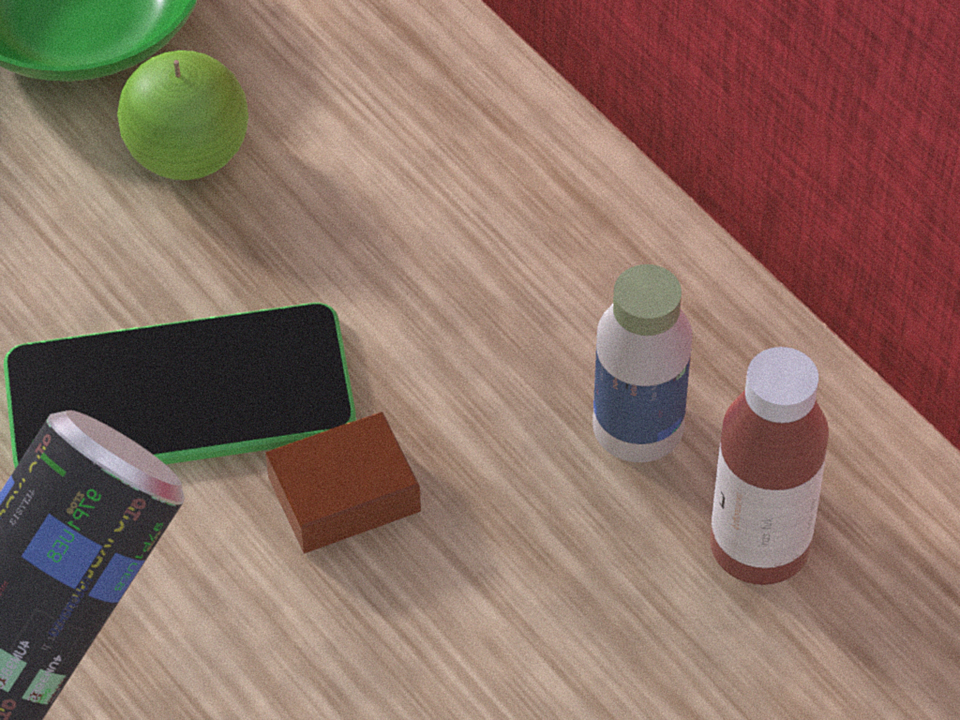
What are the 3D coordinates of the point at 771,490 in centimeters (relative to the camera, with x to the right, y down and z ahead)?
(12.6, 5.6, 128.6)

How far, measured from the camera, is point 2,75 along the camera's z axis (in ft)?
5.02

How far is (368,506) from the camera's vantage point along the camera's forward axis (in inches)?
53.14

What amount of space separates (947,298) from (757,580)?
0.40m

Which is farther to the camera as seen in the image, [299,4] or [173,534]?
[299,4]

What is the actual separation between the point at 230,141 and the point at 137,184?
2.34 inches

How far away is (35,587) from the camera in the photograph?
38.21 inches

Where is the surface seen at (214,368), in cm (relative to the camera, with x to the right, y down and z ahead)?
(-12.6, 0.4, 141.0)

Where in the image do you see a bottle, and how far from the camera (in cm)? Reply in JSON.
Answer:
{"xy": [642, 367], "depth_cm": 132.8}

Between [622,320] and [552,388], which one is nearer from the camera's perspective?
[622,320]

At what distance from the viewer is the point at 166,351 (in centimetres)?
141.7

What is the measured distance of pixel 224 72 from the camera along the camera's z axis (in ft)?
4.80

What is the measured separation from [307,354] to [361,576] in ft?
0.40

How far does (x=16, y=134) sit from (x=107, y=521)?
1.877 ft

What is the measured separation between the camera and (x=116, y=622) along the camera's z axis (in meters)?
1.34

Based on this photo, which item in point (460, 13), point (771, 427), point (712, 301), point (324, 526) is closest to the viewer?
point (771, 427)

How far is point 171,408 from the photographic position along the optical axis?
4.584 feet

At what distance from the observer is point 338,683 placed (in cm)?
132.0
